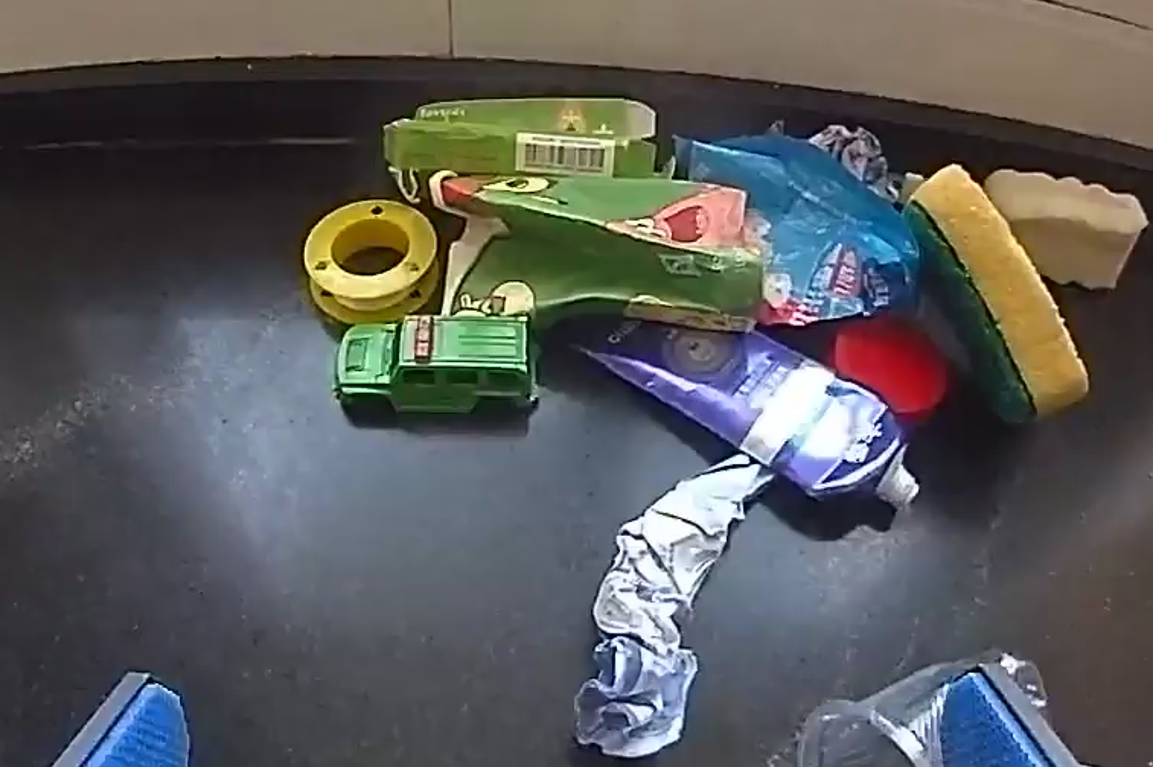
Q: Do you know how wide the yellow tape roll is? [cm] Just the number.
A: 5.6
